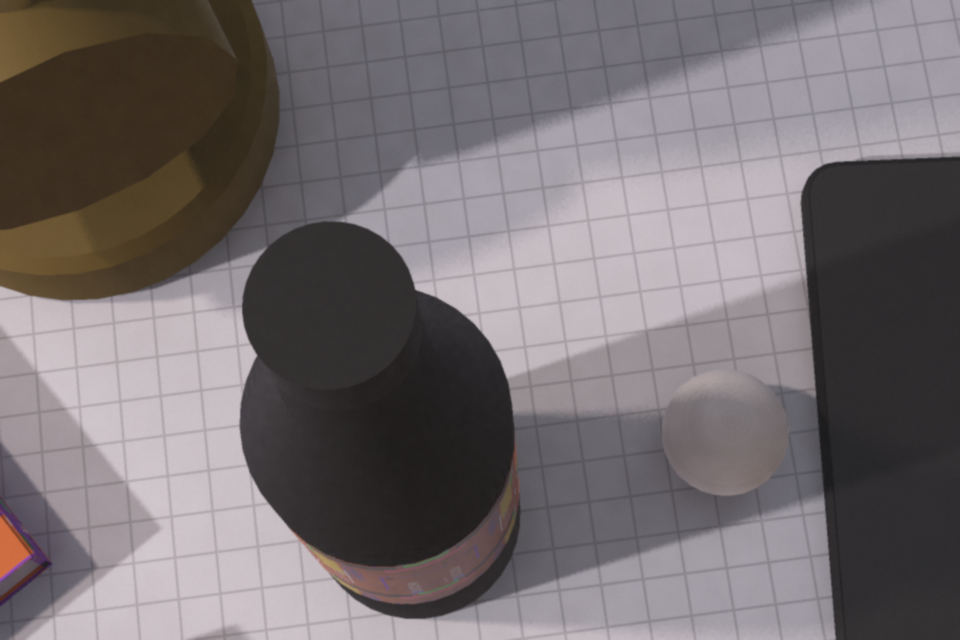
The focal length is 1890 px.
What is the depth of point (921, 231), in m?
0.556
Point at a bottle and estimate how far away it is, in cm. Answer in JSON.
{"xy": [378, 423], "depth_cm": 35.3}
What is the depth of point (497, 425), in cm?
40.5
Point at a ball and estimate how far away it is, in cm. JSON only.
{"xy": [725, 432], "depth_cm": 51.5}
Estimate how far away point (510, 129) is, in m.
0.577
